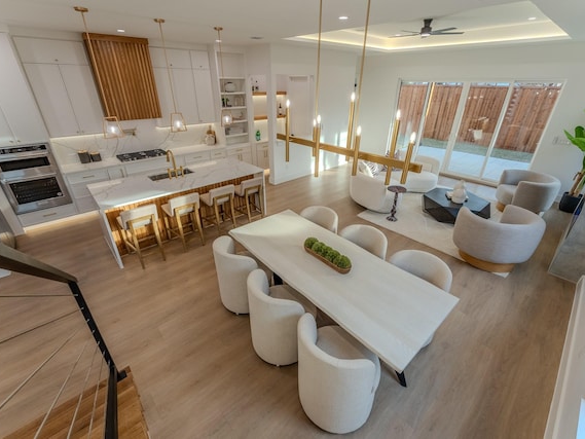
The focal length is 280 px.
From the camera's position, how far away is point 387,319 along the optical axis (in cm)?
206

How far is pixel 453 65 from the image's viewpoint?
254 inches

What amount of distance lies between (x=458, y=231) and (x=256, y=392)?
11.0 feet

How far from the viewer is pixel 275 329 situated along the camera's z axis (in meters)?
2.31

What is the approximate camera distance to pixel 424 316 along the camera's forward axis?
2.07 meters

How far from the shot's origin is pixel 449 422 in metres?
2.18

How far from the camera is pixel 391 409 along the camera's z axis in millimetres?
2263

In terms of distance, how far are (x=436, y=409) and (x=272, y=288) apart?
68.4 inches

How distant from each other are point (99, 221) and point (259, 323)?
4.27 m

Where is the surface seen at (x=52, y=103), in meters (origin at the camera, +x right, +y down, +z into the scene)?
(-3.92, -1.90, 4.58)

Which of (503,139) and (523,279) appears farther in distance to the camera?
(503,139)

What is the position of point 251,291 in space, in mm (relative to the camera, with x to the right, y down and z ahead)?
(-333, 586, 2244)

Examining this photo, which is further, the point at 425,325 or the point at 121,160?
the point at 121,160

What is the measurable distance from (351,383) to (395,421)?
0.83 meters

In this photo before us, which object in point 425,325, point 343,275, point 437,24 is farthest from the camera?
point 437,24

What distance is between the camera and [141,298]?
338 centimetres

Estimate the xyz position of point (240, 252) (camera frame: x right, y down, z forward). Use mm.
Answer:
(-782, 494, 4131)

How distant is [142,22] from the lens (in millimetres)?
3752

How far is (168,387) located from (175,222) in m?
2.65

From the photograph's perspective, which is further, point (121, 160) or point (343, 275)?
point (121, 160)

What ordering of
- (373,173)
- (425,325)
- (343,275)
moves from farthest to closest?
(373,173) → (343,275) → (425,325)

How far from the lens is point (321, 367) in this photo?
177 cm

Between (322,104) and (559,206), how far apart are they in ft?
17.9
